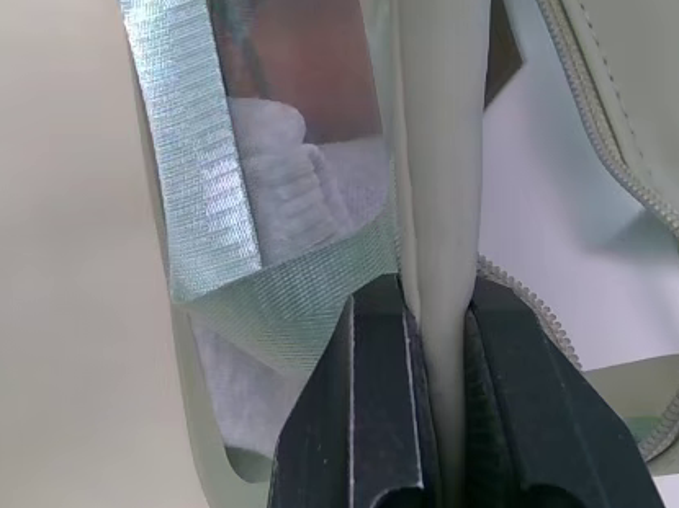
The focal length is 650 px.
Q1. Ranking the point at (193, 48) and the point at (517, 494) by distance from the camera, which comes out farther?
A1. the point at (193, 48)

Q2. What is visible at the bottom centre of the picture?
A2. It is a pair of dark gripper jaws.

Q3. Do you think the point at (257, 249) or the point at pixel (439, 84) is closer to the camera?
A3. the point at pixel (439, 84)

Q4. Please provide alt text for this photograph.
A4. A robotic gripper's dark jaws close around the pale edge of an open zippered case with fabric inside.

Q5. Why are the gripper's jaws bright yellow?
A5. The jaws are not yellow; they are black.

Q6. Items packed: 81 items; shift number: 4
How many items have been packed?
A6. 81 items

